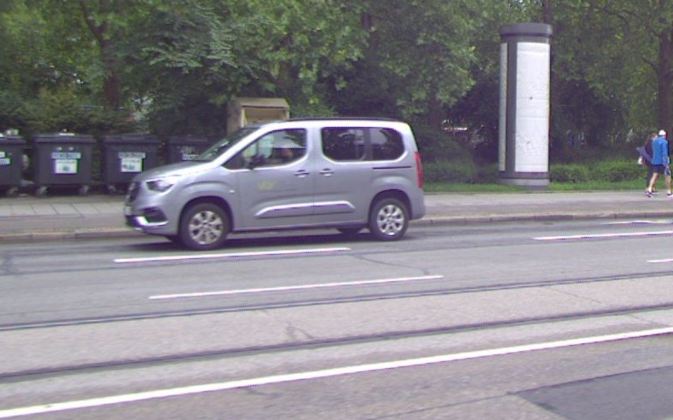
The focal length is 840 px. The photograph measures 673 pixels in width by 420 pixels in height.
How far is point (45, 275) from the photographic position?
9024mm

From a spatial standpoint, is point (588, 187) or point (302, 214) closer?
point (302, 214)

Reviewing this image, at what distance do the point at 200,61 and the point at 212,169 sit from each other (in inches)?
319

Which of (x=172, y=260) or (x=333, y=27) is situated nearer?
(x=172, y=260)

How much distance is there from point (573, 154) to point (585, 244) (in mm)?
19969

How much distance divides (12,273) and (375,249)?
4247mm

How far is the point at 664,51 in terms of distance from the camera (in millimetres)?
33777

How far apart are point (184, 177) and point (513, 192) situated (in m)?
10.7

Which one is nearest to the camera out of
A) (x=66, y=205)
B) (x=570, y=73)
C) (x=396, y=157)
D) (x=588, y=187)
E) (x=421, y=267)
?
(x=421, y=267)

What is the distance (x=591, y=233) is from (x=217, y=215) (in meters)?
5.67

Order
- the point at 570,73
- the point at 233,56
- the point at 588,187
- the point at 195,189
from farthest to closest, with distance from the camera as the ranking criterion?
1. the point at 570,73
2. the point at 588,187
3. the point at 233,56
4. the point at 195,189

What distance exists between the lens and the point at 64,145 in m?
19.0

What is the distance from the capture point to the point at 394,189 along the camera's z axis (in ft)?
42.7

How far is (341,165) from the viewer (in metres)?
12.7

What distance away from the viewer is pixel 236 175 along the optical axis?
12.0m

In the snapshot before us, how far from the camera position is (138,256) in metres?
10.7

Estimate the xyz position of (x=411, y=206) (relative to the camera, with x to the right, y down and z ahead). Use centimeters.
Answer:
(119, -5, 1319)

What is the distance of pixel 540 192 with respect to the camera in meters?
20.1

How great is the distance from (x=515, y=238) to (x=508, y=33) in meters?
11.9

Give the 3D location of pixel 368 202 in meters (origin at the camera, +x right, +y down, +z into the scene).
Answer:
(0.50, -0.12, 12.86)

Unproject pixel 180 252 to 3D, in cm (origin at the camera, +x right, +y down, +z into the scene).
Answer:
(-189, 49, 1089)

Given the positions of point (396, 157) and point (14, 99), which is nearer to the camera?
point (396, 157)

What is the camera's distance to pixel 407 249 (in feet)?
35.9
